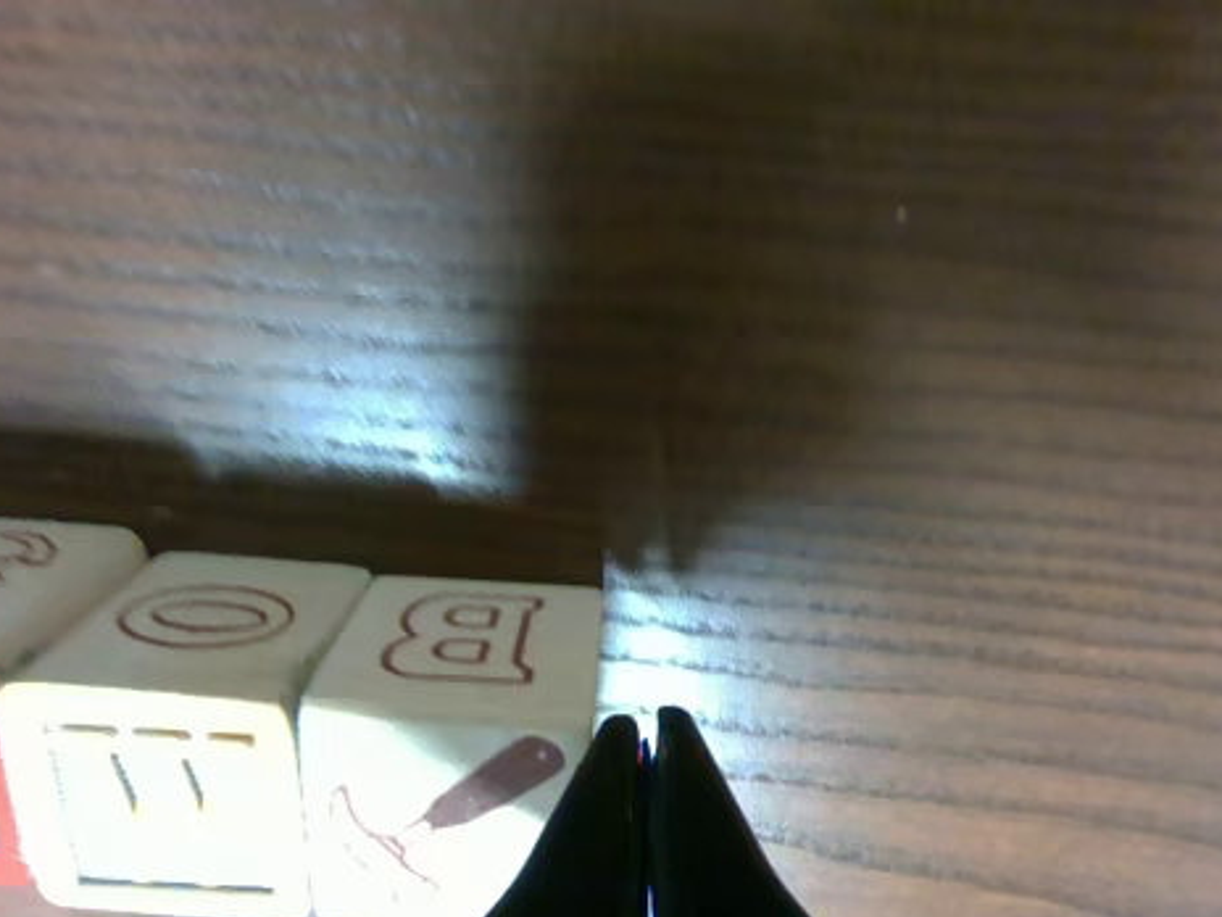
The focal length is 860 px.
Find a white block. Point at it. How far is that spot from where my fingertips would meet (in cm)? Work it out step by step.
Where the fingertips would meet: pixel (627, 784), depth ≈ 9.5 cm
White block: pixel (148, 710), depth ≈ 8.5 cm
Forward = object depth - fingertip depth = 8.5 - 9.5 = -1.0 cm
Right of the fingertips ≈ -4.8 cm
Down from the fingertips ≈ -1.1 cm
Distance = sqrt(forward^2 + right^2 + down^2) = sqrt((-1.0)^2 + (-4.8)^2 + (-1.1)^2) = 5.0 cm
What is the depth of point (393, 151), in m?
0.096
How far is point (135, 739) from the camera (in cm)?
8.6
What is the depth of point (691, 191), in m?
0.097
